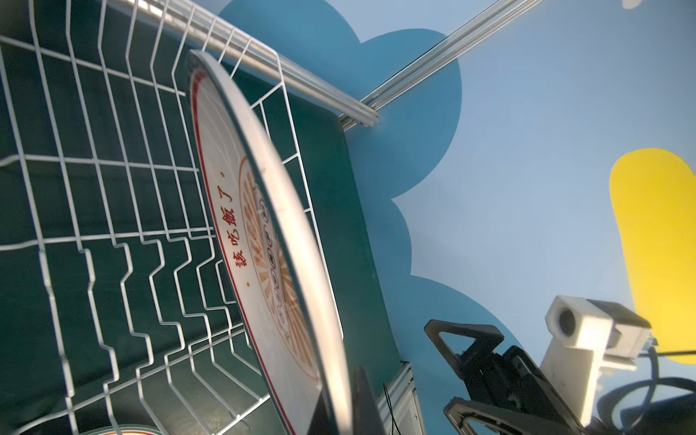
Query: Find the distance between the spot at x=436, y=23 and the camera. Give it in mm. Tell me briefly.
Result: The camera is separated from the spot at x=436, y=23 by 507 mm.
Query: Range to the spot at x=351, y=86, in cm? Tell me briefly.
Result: The z-distance from the camera to the spot at x=351, y=86 is 62.4 cm.
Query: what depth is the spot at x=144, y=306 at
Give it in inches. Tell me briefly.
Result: The distance between the lens and the spot at x=144, y=306 is 11.2 in.
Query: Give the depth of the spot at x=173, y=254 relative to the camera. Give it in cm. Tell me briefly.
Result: The range from the camera to the spot at x=173, y=254 is 31.4 cm.
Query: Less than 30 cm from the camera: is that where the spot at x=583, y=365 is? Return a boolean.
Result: true
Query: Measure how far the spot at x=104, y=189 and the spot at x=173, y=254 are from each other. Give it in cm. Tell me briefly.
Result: The spot at x=173, y=254 lies at a distance from the spot at x=104, y=189 of about 9.5 cm.
